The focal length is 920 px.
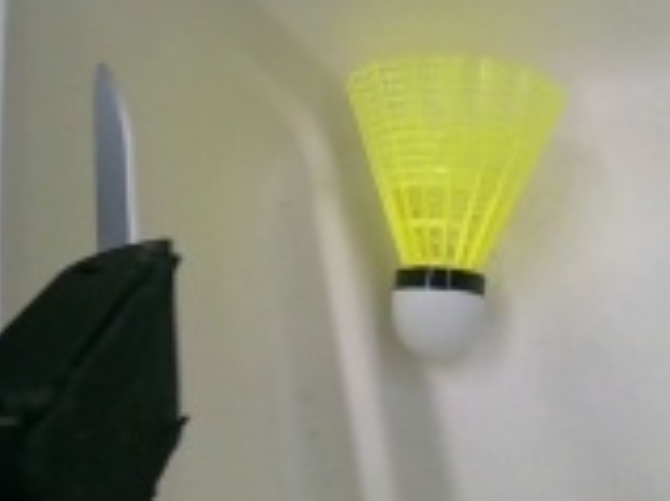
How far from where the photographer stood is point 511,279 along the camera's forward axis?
280 mm

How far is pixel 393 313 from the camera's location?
26.0cm

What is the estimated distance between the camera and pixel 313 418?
0.880 ft

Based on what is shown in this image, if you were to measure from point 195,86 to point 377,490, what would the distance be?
12.3 cm

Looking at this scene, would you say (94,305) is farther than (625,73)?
No

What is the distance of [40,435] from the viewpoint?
70 millimetres

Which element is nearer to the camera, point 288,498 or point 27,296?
point 27,296

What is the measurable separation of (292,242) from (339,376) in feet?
0.150

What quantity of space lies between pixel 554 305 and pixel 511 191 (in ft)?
0.128

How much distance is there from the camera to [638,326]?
269 millimetres

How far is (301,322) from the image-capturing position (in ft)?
0.918

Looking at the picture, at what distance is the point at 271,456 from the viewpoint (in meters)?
0.258

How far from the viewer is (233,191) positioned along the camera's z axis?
0.901 ft

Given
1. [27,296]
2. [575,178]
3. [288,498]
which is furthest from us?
[575,178]

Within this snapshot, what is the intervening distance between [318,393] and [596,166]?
0.115m

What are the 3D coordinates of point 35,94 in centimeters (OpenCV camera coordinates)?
(-5.3, -2.8, 16.7)

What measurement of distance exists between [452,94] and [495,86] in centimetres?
1.3

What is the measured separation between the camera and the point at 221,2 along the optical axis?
0.252 metres

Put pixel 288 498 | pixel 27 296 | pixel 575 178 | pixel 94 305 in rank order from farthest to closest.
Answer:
pixel 575 178 > pixel 288 498 > pixel 27 296 > pixel 94 305

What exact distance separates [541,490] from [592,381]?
0.117 feet

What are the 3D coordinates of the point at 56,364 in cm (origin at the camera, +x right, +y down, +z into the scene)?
(-2.3, 0.9, 7.7)

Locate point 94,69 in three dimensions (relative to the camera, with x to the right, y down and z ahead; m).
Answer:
(-0.052, -0.039, 0.201)
